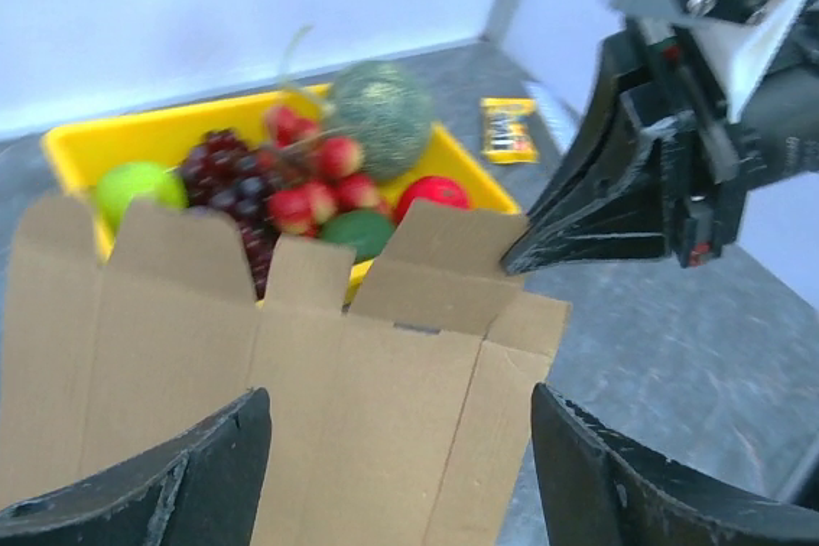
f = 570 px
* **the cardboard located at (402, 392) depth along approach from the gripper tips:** 10.9 cm.
